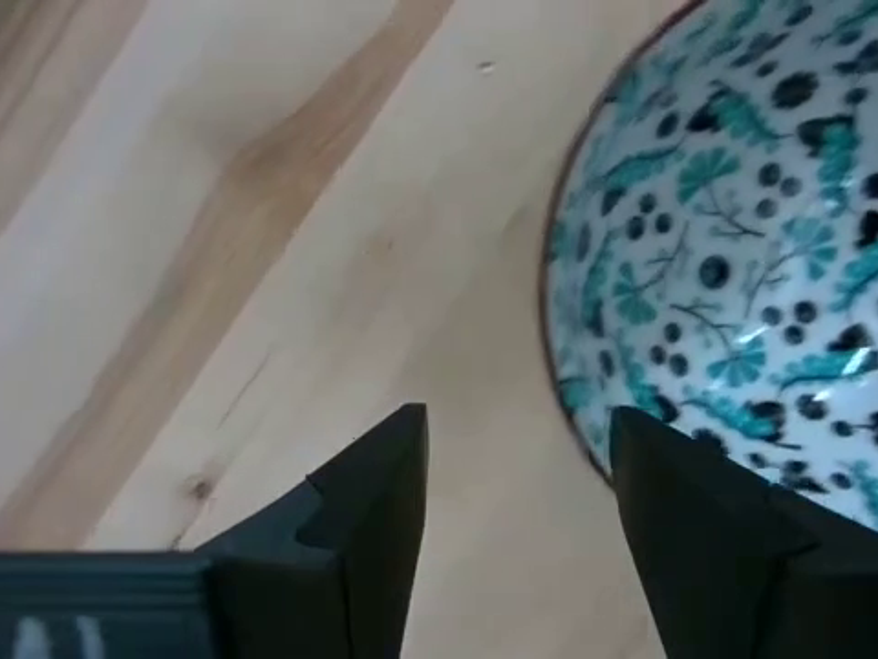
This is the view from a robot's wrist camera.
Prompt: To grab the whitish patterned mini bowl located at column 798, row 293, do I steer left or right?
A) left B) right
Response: B)

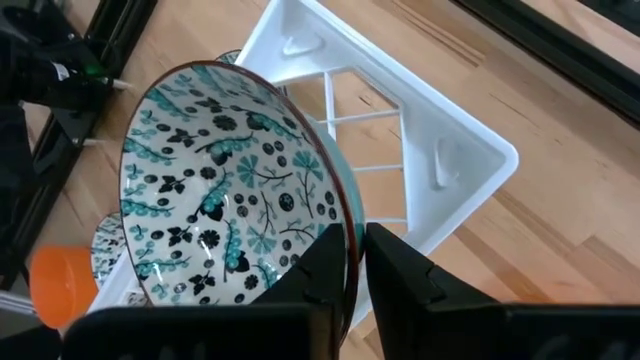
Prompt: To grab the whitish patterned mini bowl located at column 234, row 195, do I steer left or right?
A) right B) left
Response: B)

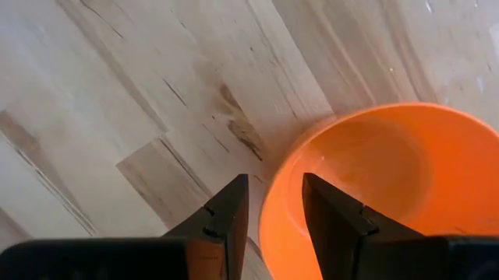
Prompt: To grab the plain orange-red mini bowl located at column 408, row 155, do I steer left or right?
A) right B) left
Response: A)

